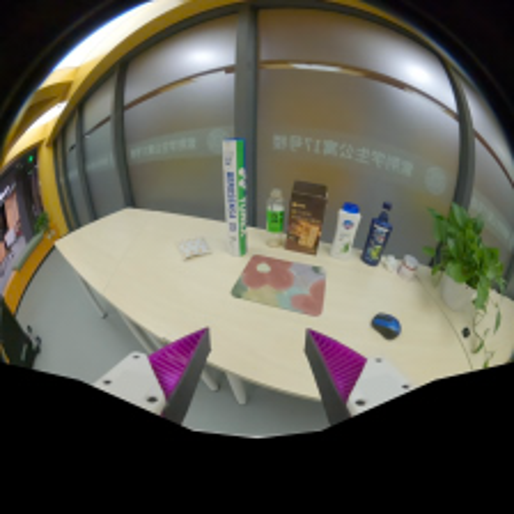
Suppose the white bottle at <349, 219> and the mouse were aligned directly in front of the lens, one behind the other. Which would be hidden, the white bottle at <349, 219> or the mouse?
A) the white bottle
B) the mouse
A
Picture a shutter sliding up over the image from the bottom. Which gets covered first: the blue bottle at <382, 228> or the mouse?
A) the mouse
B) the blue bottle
A
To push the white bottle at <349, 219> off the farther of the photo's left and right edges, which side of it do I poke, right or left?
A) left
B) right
B
